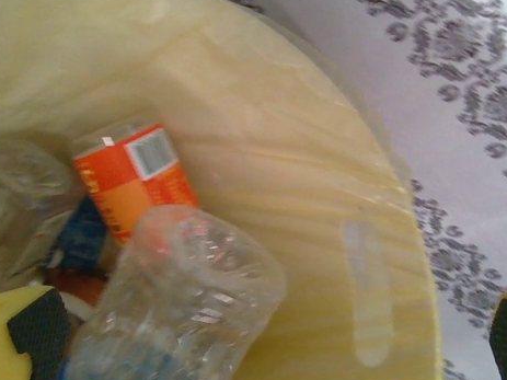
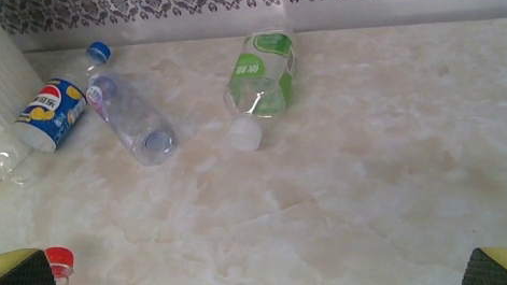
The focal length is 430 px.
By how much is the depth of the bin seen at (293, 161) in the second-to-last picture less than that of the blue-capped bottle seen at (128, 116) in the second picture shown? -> 0.189 metres
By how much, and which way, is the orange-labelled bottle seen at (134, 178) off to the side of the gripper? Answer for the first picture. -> 0.085 metres to the left
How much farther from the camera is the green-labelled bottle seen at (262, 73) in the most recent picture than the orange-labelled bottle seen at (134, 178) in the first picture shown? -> 0.176 metres
